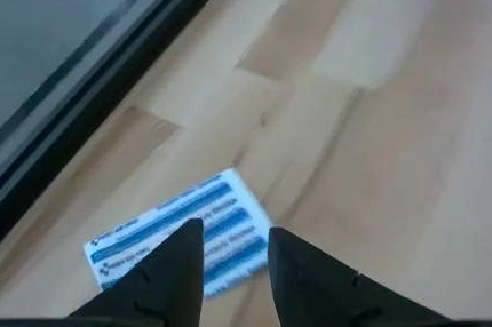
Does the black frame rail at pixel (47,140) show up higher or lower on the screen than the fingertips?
Higher
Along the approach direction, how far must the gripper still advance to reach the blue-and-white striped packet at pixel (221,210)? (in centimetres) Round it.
About 8 centimetres
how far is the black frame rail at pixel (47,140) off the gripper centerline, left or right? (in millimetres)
Left: 102 millimetres
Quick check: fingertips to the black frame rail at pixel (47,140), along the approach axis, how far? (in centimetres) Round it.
About 12 centimetres
